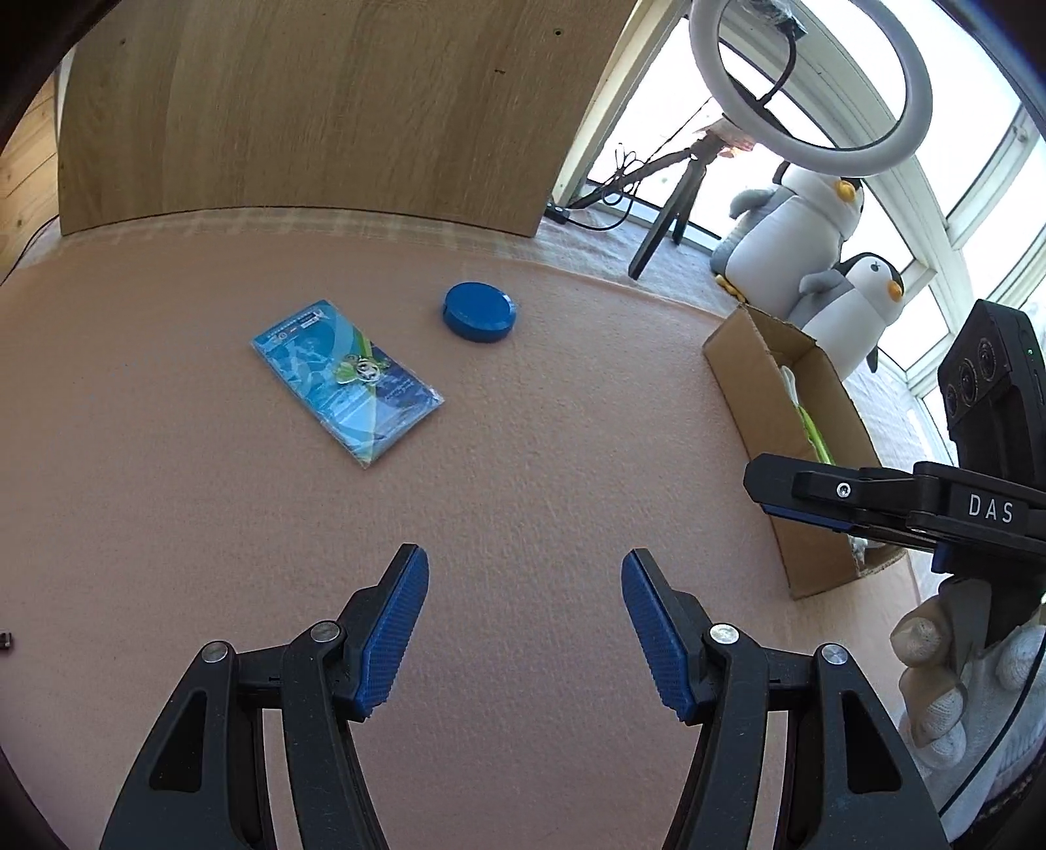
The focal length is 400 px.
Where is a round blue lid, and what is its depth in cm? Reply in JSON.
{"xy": [478, 310], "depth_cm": 25.3}
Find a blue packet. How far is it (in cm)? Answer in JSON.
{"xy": [347, 379], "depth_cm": 19.8}
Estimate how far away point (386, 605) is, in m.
0.085
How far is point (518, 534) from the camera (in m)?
0.198
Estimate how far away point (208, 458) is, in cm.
15.5
